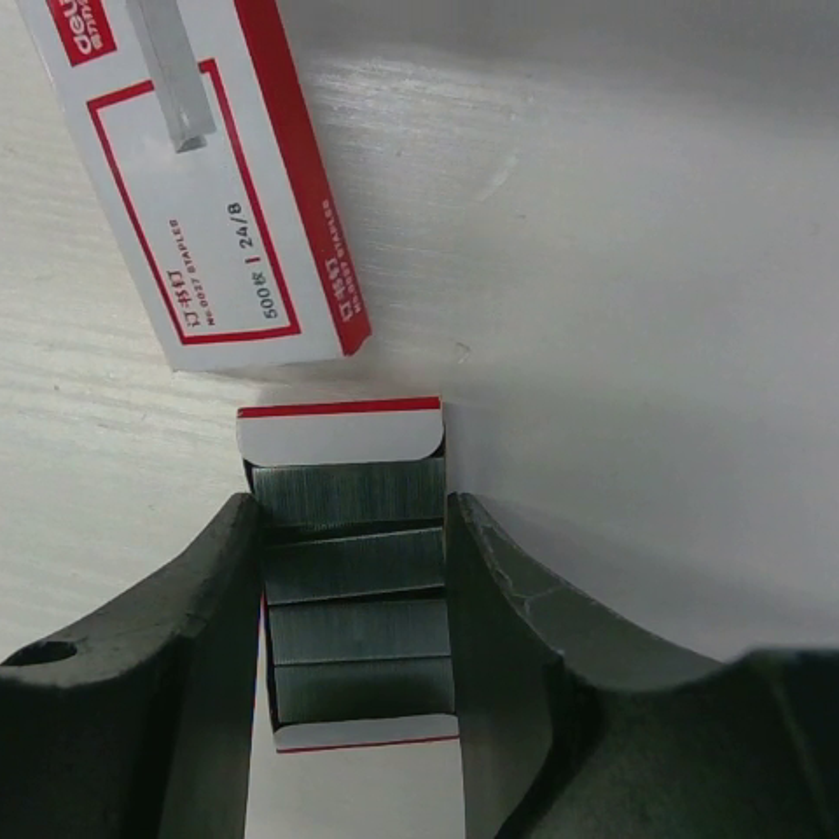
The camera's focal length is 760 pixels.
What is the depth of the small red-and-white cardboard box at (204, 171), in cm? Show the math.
Real size ≈ 3.9 cm
Edge pixels: (100, 202), (315, 139)
Size in the image = sqrt((315 - 100)^2 + (202 - 139)^2) = 224 px
Distance = focal length * real size / size in the image = 760 * 3.9 / 224 = 13.2 cm
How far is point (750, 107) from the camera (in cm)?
13.3
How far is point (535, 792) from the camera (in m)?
0.066
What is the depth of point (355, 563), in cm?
14.4
